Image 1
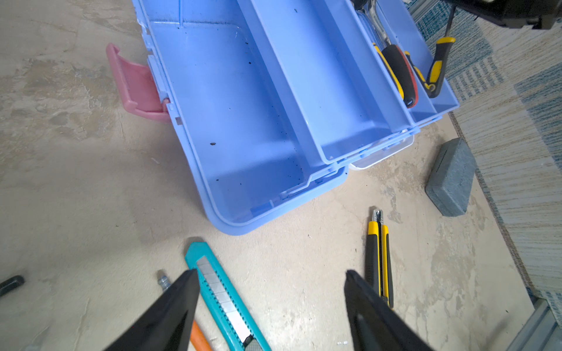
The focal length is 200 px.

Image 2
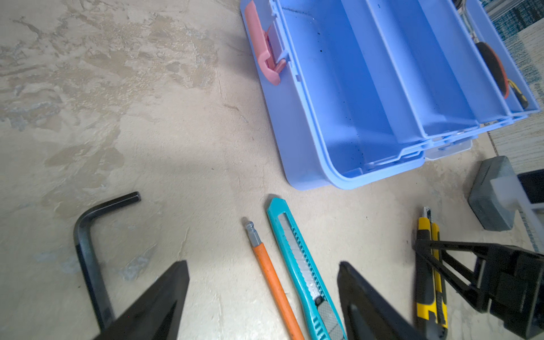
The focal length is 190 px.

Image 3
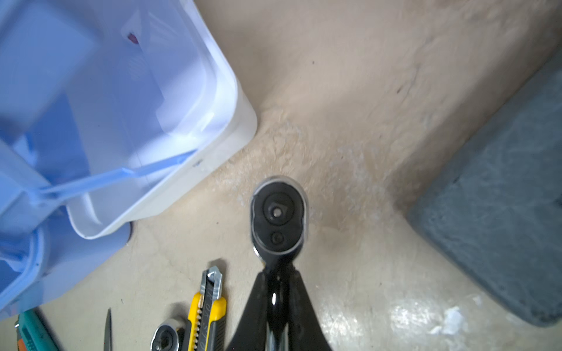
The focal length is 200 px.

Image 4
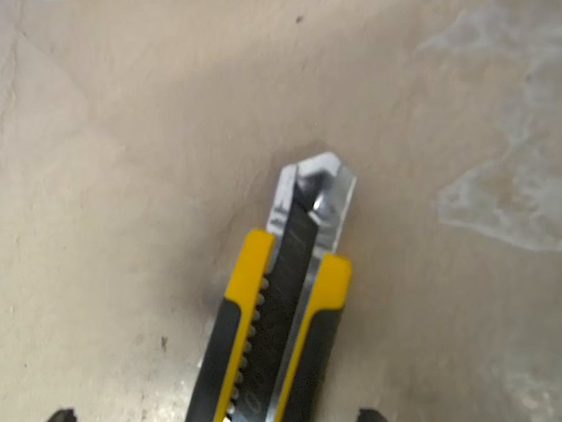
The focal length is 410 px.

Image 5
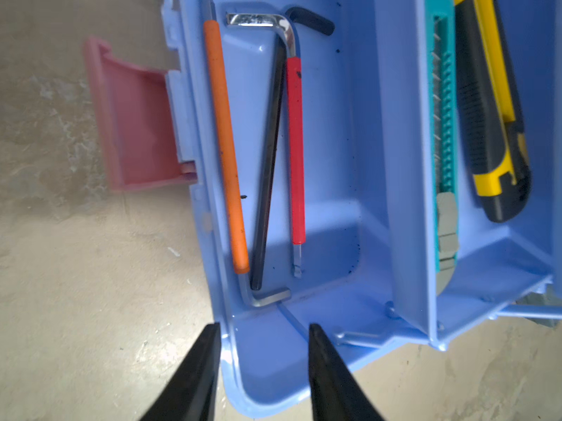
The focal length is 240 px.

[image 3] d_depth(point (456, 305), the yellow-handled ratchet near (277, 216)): 35 millimetres.
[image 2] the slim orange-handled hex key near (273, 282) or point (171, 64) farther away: Point (171, 64).
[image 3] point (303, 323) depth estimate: 64 millimetres.
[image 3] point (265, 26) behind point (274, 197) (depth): 90 millimetres.
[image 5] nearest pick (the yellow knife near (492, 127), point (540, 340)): The yellow knife near (492, 127).
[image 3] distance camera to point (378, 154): 140 millimetres.
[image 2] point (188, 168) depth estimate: 181 millimetres.
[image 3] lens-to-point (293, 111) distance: 162 millimetres.
